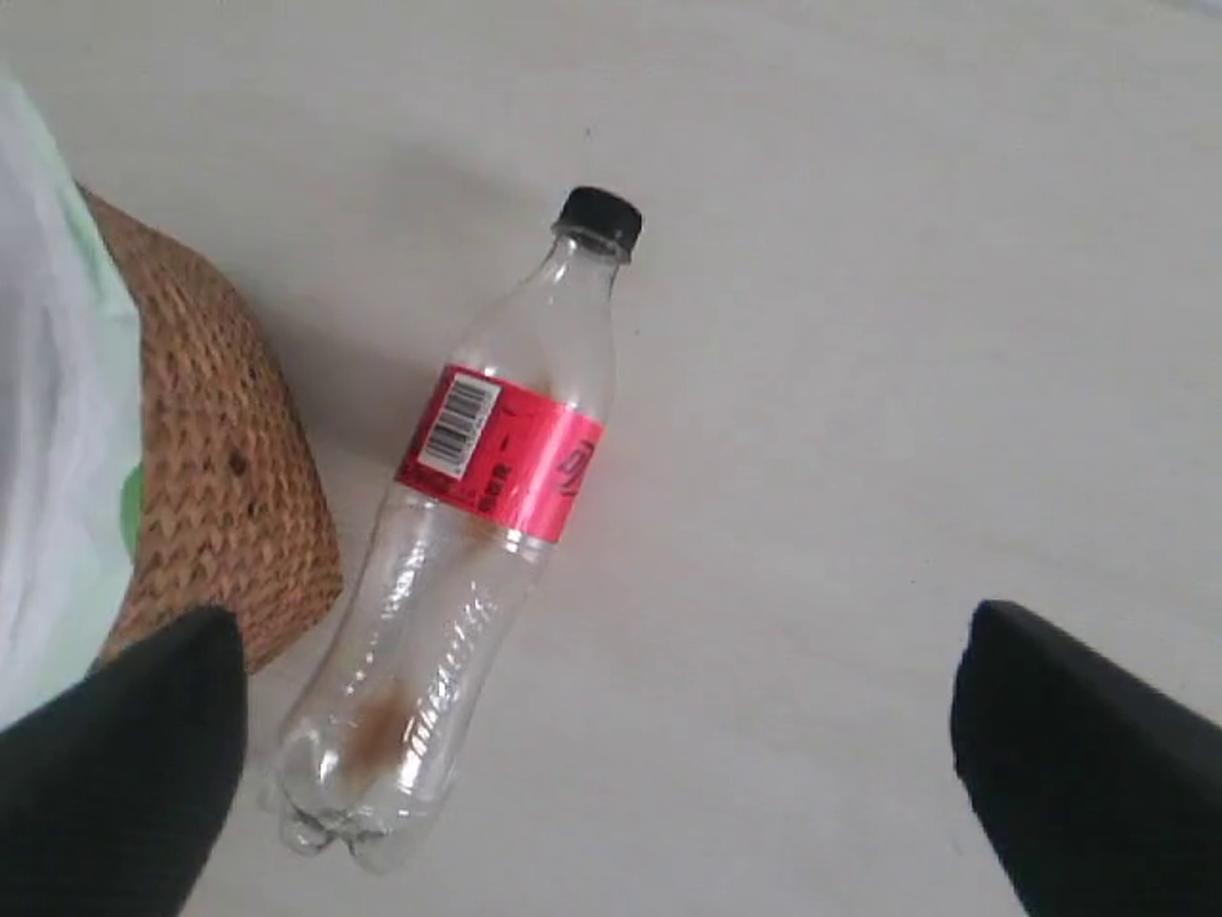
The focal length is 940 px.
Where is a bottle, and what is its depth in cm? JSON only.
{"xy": [478, 505], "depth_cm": 30.5}
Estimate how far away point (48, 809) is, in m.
0.079
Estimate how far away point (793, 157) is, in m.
0.382
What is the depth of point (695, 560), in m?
0.358
